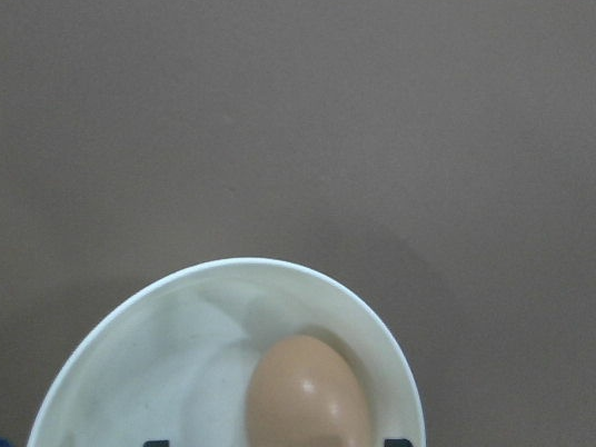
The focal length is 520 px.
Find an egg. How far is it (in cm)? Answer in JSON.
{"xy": [305, 401], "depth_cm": 17.1}
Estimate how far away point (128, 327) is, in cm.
18.4
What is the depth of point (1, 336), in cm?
17.6
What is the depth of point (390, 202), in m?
0.229
